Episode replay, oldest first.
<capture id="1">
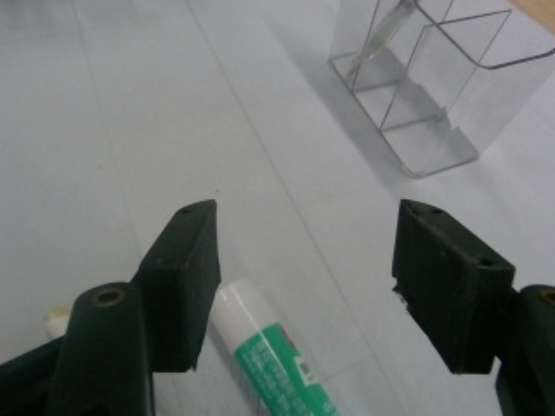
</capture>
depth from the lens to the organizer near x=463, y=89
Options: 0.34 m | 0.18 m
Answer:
0.18 m
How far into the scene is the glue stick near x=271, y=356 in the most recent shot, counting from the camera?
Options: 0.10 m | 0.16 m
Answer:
0.16 m
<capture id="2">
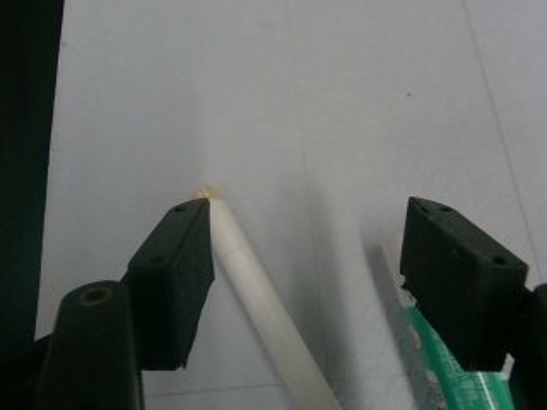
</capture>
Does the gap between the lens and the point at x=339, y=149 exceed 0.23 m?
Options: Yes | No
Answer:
No
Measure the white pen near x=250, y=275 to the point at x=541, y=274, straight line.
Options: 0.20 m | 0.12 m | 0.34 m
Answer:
0.12 m
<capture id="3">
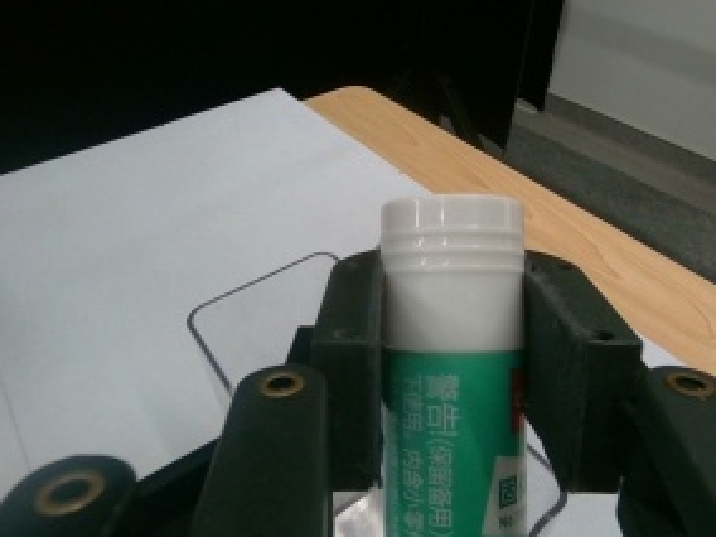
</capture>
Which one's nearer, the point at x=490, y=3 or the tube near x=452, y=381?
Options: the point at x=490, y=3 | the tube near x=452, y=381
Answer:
the tube near x=452, y=381
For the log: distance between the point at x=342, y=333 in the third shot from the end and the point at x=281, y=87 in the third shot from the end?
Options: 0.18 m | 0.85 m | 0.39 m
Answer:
0.18 m
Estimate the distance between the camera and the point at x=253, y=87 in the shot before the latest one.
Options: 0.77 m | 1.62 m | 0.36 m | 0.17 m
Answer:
0.17 m
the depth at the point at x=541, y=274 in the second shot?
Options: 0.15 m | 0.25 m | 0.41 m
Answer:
0.15 m
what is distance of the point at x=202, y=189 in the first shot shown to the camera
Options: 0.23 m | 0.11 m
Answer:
0.23 m
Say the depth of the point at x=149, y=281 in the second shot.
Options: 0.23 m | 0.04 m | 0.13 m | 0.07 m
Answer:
0.07 m
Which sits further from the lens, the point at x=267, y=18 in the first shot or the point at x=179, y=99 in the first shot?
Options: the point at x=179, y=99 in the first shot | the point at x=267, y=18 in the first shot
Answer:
the point at x=267, y=18 in the first shot
